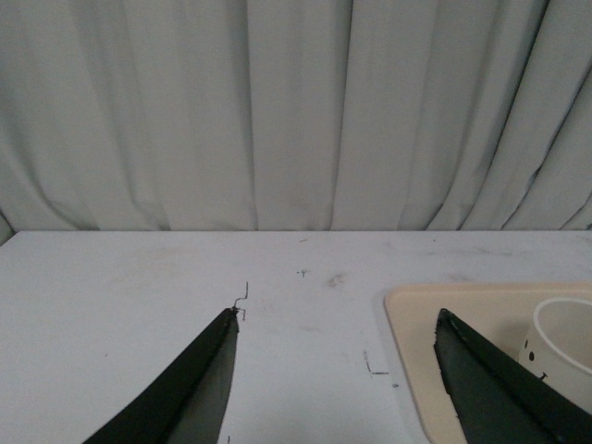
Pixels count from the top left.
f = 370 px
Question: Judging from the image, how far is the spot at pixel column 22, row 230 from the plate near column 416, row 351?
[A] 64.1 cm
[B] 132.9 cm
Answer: [A]

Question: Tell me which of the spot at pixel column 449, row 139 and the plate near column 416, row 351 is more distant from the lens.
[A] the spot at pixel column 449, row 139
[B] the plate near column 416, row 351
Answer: [A]

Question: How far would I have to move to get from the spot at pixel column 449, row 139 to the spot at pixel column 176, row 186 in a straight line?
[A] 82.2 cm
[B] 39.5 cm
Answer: [B]

